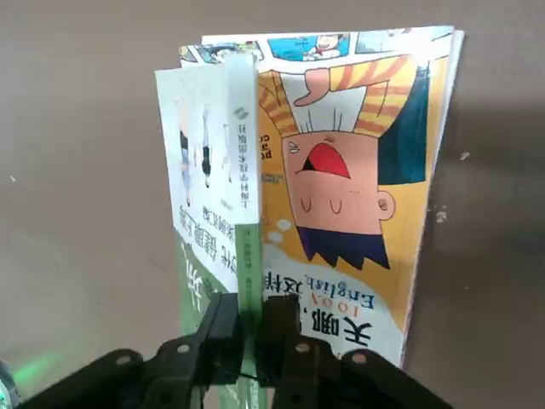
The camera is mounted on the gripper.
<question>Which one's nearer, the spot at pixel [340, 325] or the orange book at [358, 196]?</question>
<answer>The orange book at [358, 196].</answer>
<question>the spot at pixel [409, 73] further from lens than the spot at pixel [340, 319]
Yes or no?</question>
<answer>No.</answer>
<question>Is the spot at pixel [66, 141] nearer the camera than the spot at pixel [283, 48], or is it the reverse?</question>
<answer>The spot at pixel [283, 48].</answer>
